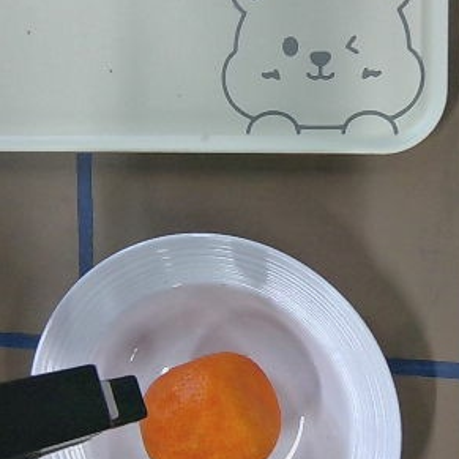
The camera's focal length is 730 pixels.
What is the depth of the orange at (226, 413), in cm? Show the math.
True size ~ 7.4 cm
Edges: (146, 446), (275, 394)
Size in the image = sqrt((275 - 146)**2 + (446 - 394)**2) = 139 px
Distance = focal length * true size / size in the image = 730 * 7.4 / 139 = 38.9 cm
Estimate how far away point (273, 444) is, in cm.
40.5
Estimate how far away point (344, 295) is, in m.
0.433
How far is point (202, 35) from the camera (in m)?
0.422
